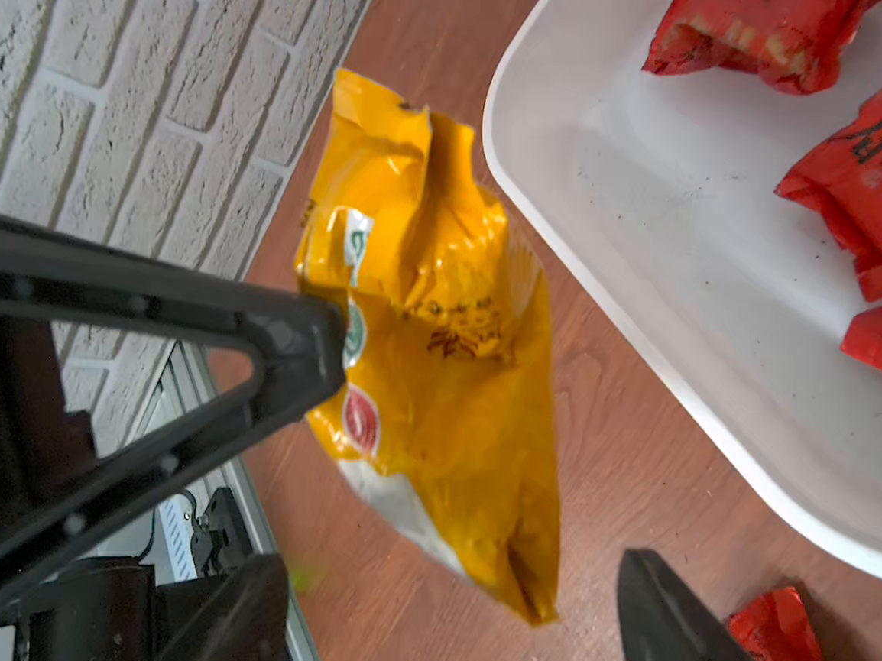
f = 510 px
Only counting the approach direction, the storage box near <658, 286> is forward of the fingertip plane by 6 inches.
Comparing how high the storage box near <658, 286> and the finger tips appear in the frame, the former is higher.
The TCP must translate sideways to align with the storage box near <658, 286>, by 4 inches to the right.
